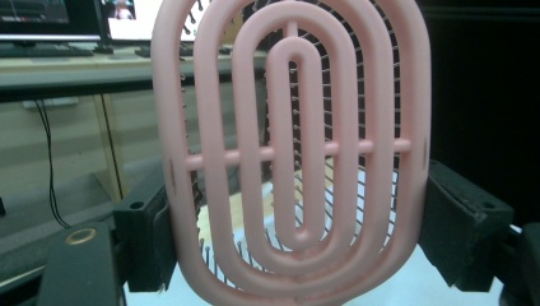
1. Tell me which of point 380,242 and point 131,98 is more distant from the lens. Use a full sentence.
Of point 380,242 and point 131,98, the one with the larger depth is point 131,98.
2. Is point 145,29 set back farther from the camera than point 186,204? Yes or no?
yes
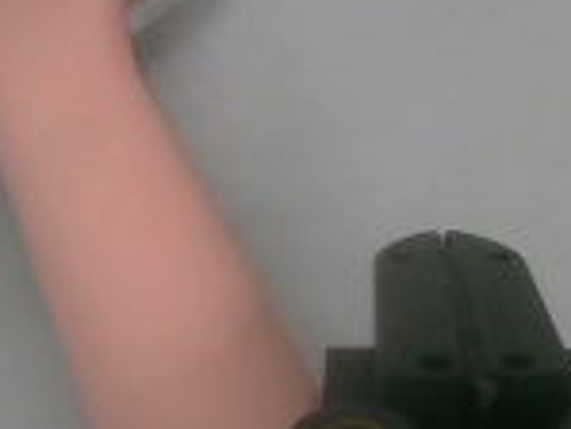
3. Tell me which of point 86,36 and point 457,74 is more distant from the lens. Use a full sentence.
Of point 86,36 and point 457,74, the one with the larger depth is point 457,74.
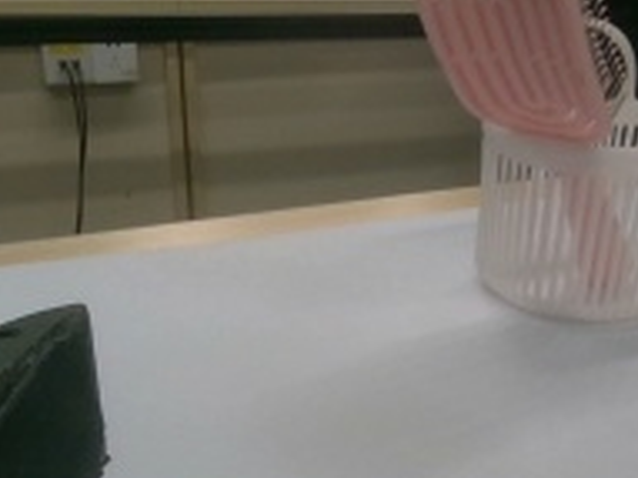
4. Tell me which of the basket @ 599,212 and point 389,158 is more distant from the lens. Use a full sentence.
Of the basket @ 599,212 and point 389,158, the one with the larger depth is point 389,158.
